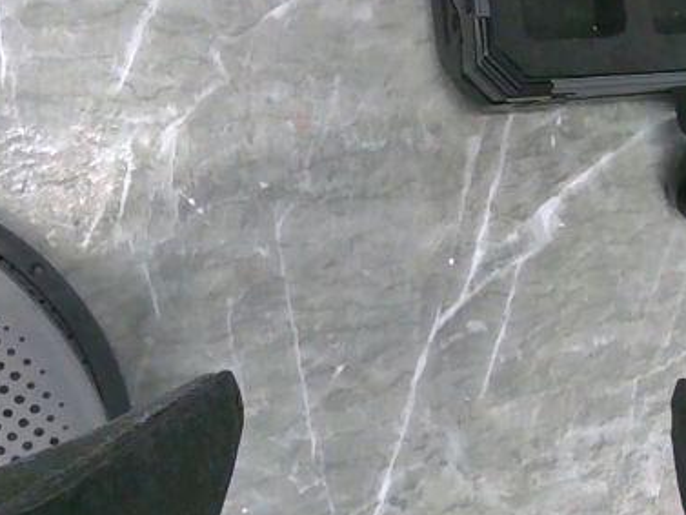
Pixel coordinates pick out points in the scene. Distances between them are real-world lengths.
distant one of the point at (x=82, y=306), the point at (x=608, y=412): The point at (x=608, y=412)
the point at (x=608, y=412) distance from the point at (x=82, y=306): 0.219 meters
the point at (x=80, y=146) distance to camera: 0.290 meters
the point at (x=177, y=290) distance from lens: 0.299 meters
